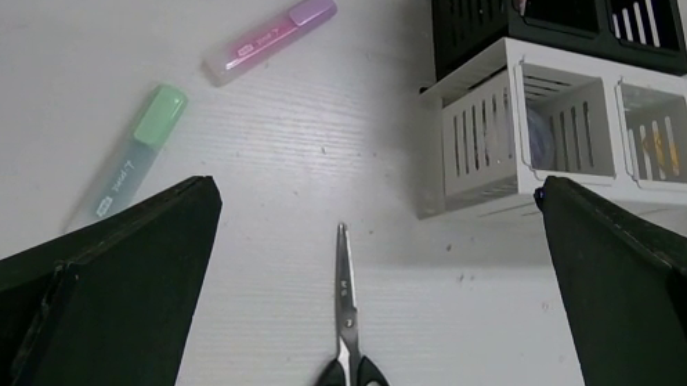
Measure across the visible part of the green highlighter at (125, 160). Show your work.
Real size ≈ 2.4 cm
Edges: (113, 153), (145, 172)
Apparent size = sqrt((145 - 113)^2 + (172 - 153)^2) = 37 px
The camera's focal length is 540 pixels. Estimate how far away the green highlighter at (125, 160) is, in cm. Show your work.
Depth = focal length * real size / apparent size = 540 * 2.4 / 37 = 35.0 cm
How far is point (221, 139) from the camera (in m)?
0.387
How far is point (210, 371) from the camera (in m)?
0.345
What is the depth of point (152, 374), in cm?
11.1
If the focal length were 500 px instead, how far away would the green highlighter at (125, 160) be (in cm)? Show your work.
Depth = focal length * real size / apparent size = 500 * 2.4 / 37 = 32.4 cm
